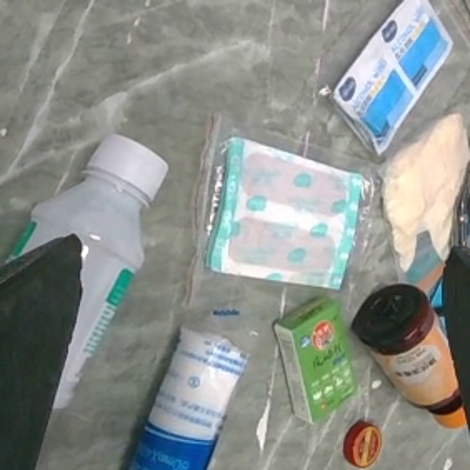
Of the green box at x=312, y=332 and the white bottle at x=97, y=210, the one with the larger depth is the green box.
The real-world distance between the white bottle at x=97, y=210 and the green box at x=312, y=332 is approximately 15 centimetres.
